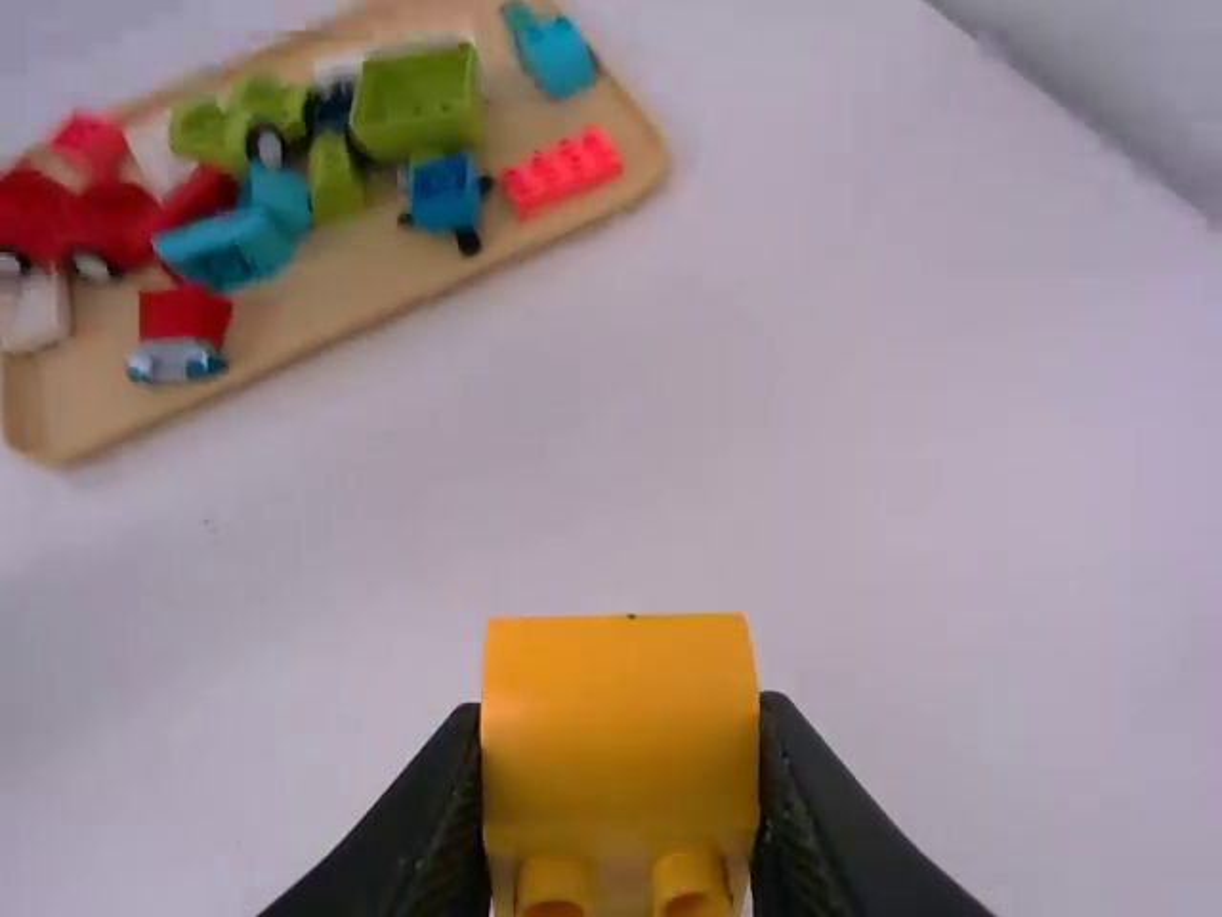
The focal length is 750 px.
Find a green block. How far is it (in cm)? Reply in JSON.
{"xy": [415, 104], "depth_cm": 42.2}
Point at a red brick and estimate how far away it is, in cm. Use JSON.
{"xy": [564, 169], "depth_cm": 40.7}
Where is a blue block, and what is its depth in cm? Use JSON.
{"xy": [556, 52], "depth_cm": 43.4}
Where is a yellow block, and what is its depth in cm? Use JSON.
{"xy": [623, 736], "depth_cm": 8.3}
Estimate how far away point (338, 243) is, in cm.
41.9
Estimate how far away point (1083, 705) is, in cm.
26.5
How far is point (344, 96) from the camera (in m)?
0.429
